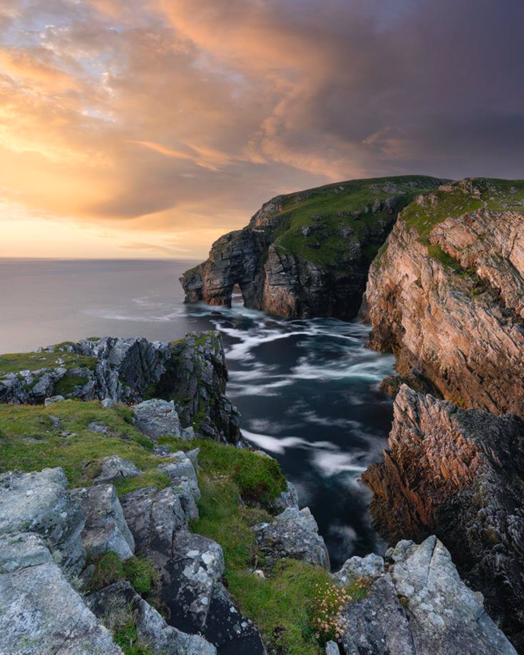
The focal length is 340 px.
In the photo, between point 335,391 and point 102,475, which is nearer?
point 102,475

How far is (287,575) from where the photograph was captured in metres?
9.81

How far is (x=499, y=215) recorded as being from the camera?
50281 mm

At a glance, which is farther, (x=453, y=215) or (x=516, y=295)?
(x=453, y=215)

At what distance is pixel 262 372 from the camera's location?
217 ft

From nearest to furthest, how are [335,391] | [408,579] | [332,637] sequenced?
[332,637] → [408,579] → [335,391]

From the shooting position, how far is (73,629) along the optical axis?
17.6 ft

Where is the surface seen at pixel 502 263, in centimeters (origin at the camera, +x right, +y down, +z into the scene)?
(3261, -867, 4581)

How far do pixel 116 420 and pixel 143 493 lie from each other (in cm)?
752

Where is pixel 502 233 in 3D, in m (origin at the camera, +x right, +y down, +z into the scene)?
(34.33, -13.38, 48.22)

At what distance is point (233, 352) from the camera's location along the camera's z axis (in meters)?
79.2

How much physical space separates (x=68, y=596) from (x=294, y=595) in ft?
19.4

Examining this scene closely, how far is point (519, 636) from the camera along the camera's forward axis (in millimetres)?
16656

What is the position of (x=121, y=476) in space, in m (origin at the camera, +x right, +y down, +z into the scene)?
(-4.83, 5.12, 11.63)

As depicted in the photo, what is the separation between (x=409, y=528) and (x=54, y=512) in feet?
85.7

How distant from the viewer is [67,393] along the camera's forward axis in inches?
899

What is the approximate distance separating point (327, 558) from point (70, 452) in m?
10.4

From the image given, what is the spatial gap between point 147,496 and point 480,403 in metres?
44.0

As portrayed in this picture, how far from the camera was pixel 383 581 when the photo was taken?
1030 centimetres

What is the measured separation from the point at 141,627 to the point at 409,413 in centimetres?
2966

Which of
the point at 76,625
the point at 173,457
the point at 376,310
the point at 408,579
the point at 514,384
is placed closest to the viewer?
the point at 76,625

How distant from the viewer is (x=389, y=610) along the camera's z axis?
9414 mm
